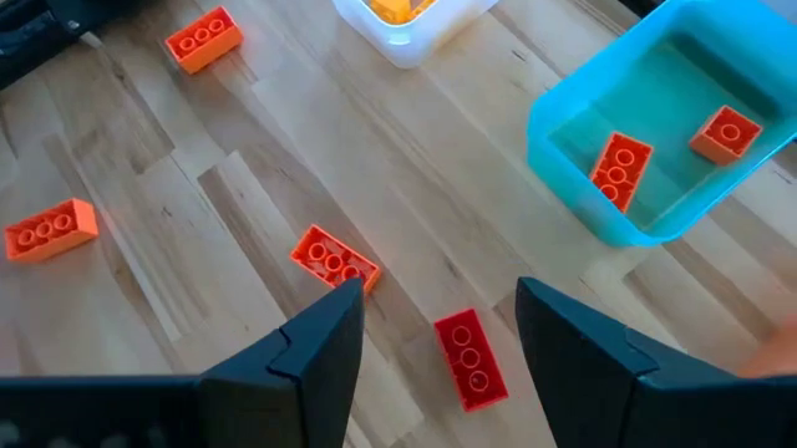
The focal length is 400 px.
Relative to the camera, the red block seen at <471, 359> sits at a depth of twenty-eight centimetres.
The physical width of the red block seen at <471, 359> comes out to three centimetres.
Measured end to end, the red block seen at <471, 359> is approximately seven centimetres.
